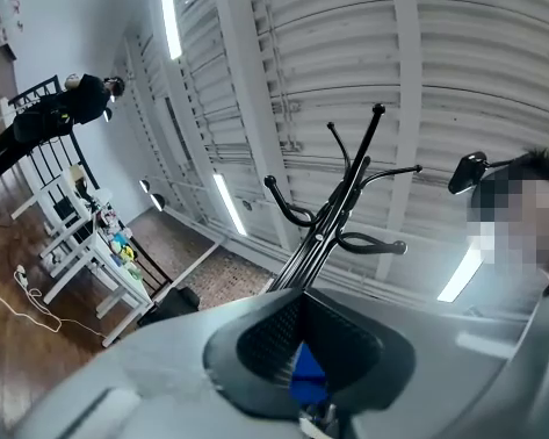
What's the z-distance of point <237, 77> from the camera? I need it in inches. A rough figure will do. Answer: Roughly 63 inches.
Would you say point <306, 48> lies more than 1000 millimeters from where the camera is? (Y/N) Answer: Y.
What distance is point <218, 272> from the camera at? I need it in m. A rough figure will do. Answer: Roughly 3.80 meters.
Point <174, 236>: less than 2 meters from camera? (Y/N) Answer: N.
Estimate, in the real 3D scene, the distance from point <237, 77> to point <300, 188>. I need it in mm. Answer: Roughly 1680 millimeters.
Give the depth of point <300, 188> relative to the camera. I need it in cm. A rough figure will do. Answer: Roughly 253 centimeters.
